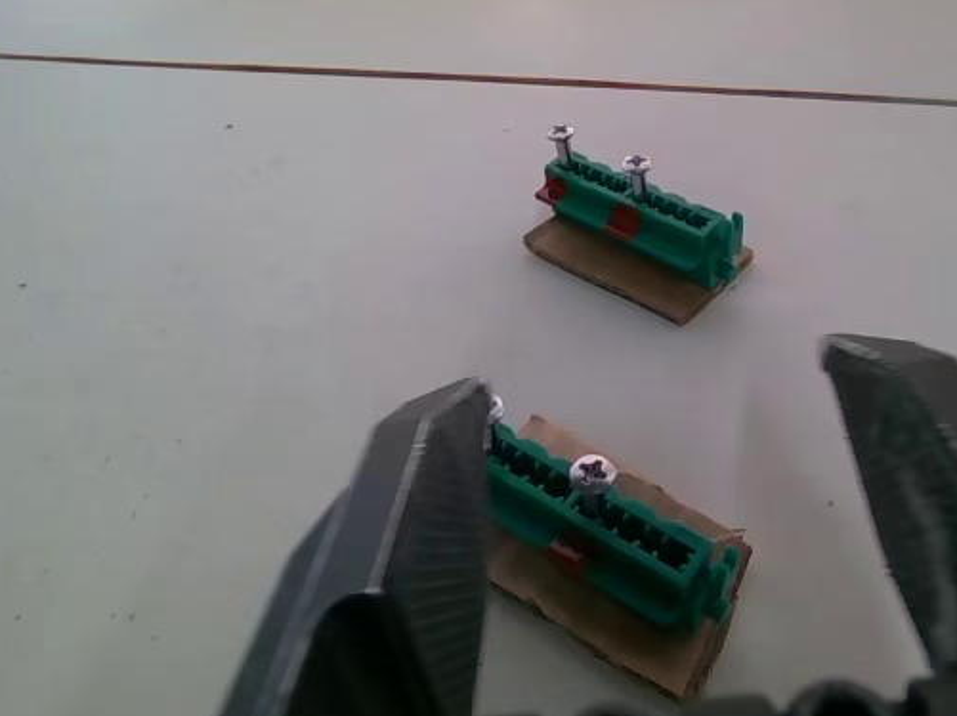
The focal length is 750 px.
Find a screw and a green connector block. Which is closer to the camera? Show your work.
Screw: at (562, 132), depth ≈ 16.9 cm
Green connector block: at (629, 552), depth ≈ 10.7 cm
Comparison: 10.7 < 16.9
Closer to the camera: green connector block
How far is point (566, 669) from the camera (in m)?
0.12
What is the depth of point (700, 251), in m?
0.15
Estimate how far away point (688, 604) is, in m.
0.11
